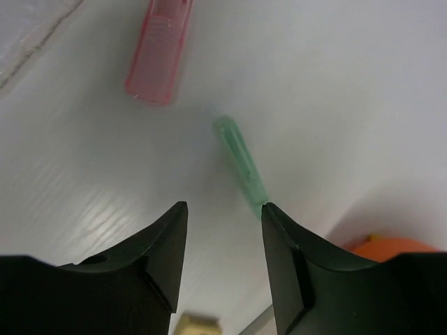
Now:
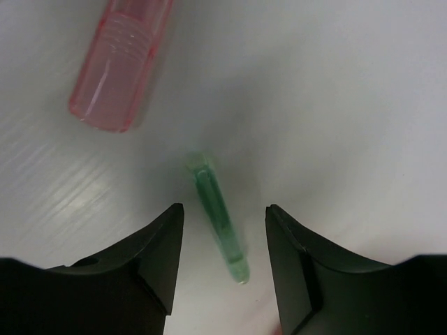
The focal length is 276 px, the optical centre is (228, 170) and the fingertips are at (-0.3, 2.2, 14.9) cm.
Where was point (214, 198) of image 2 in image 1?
[239, 148]
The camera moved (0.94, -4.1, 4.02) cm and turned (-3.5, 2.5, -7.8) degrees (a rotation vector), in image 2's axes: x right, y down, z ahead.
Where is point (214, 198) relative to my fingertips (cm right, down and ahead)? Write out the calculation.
In image 1: (239, 148)
Lens distortion: small
Corrected for the turn = (239, 148) rotated by (3.5, -2.5, 7.8) degrees = (231, 132)
Shift in y = 132 - 198 = -66 px
Pixels from centre = 132 - 170 = -38 px
Depth = (focal length · move down - pixels from centre · move ahead) / shift = (276 · (-4.1) - (-38) · 4.02) / (-66) = (-1131.6 - (-152.76)) / (-66) = -978.84 / (-66) = 14.8 cm
Right of the camera = (x - centre x) · depth / focal length = (214 - 228) · 14.8 / 276 = -0.8 cm
Down from the camera = (y - centre y) · depth / focal length = (198 - 170) · 14.8 / 276 = 1.5 cm
From the fingertips = (right, down, depth) - fingertips = (-0.8, 1.5, 14.8) - (-0.3, 2.2, 14.9) = (-0.5, -0.7, -0.1) cm
Is that point where the fingertips would close? yes
